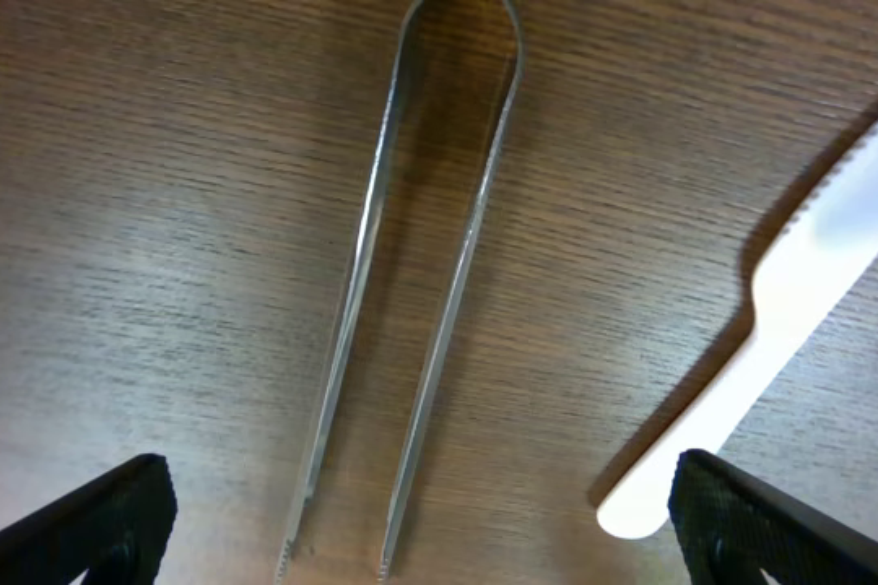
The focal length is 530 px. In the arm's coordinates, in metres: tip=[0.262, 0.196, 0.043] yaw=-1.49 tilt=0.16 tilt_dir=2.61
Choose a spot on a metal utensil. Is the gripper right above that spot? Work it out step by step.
Metal utensil: at (353, 290)
Where the gripper would land: (442, 308)
Offset right in the image ~ -0.024 m
Offset up in the image ~ 0.004 m
Image right, in the arm's axes = (cos(yaw), sin(yaw)) = (cos(-1.49), sin(-1.49)) = (0.081, -0.997)
Image up, in the arm's axes = (-sin(yaw), cos(yaw)) = (0.997, 0.081)
Move = offset right * image right + offset up * image up = -0.024 * (0.081, -0.997) + 0.004 * (0.997, 0.081) = (0.002, 0.024) m
Goal = tip + move = (0.262, 0.196) + (0.002, 0.024) = (0.264, 0.220) m
Length of the move = sqrt(0.002**2 + 0.024**2) = 0.024 m
Lined up (within 0.02 m)? 0.024 >= 0.02, so no
